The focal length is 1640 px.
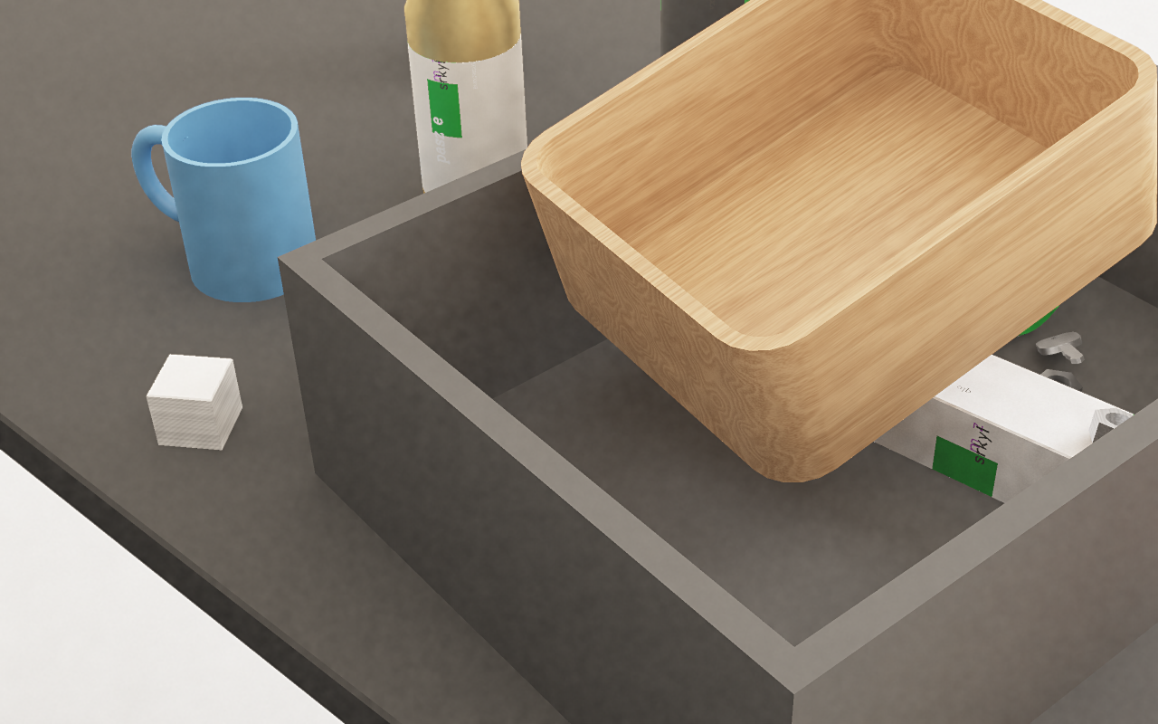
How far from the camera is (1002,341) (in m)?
0.649

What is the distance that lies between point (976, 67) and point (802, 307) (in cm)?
14.1

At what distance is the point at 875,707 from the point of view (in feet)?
1.726

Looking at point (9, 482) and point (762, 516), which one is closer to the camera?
point (762, 516)

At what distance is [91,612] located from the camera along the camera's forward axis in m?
1.886

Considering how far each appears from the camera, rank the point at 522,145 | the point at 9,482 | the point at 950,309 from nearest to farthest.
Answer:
1. the point at 950,309
2. the point at 522,145
3. the point at 9,482

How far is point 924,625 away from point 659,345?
6.94 inches

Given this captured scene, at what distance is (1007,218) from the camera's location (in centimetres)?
60.7

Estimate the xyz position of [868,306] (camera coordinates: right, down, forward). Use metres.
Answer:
(0.104, -0.020, 0.588)

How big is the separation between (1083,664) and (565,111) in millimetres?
497

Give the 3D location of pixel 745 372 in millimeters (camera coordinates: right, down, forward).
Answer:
(60, 4, 590)

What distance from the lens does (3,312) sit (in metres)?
0.850

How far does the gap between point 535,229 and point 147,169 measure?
25.1 cm

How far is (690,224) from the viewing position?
741 mm

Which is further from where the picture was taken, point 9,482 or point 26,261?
point 9,482

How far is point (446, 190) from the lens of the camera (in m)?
0.707

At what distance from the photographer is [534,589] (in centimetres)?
60.4
